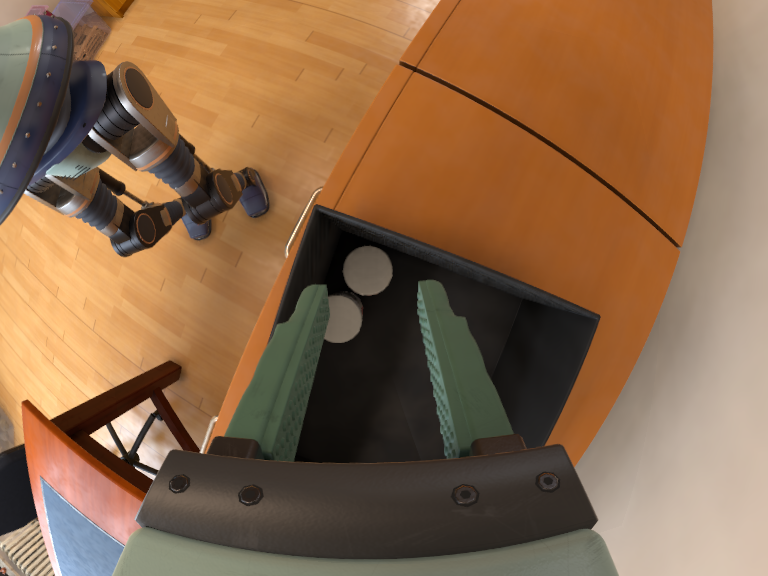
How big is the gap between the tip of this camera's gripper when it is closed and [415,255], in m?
0.139

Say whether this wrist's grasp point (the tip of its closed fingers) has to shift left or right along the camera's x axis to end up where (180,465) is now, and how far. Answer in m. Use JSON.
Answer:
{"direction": "left", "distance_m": 0.035}

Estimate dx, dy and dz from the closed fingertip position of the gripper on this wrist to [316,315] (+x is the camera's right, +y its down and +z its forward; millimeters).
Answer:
(-22, 6, -30)

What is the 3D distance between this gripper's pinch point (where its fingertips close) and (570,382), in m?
0.141

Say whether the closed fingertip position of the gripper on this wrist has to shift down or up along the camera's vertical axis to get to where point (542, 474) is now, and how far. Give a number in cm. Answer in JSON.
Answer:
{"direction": "down", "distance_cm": 2.8}

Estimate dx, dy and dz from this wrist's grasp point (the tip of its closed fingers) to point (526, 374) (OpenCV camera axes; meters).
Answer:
(0.120, 0.065, 0.095)

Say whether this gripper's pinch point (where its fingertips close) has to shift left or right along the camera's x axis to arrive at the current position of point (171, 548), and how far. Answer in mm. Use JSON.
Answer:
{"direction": "left", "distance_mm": 29}

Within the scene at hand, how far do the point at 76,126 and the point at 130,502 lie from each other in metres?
0.751

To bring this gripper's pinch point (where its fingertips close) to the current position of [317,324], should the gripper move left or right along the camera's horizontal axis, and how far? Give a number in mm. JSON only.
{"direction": "left", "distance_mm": 21}

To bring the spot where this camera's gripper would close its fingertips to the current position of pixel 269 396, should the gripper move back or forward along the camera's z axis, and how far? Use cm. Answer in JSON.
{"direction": "back", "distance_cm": 7.8}

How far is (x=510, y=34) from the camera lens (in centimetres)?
30.5

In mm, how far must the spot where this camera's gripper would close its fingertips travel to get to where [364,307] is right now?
156

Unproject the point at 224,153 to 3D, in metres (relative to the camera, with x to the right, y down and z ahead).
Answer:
(-0.635, -0.536, 1.233)

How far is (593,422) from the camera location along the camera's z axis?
0.339m

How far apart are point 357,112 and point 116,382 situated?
5.343 feet

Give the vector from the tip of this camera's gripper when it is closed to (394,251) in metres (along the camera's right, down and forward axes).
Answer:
(0.015, -0.038, 0.152)

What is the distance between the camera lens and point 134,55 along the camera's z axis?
1.181 metres

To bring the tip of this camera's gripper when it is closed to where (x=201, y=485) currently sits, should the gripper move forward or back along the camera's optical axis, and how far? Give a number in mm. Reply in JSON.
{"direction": "back", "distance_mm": 116}

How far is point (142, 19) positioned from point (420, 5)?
1456 millimetres

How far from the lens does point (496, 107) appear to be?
0.313m
